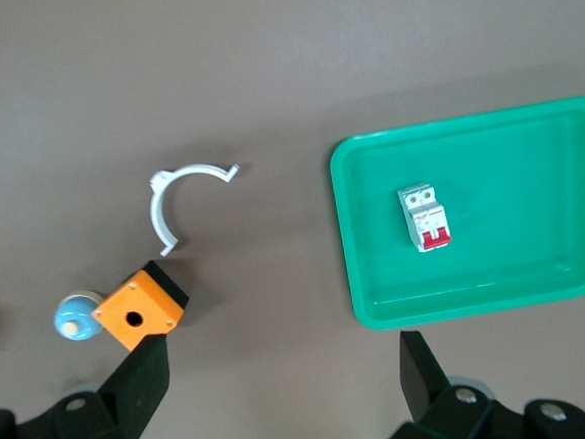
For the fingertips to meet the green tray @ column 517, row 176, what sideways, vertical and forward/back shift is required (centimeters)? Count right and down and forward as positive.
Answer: (28.1, -4.5, 34.6)
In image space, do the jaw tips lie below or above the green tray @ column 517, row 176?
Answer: below
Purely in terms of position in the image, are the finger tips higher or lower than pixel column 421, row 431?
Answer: higher
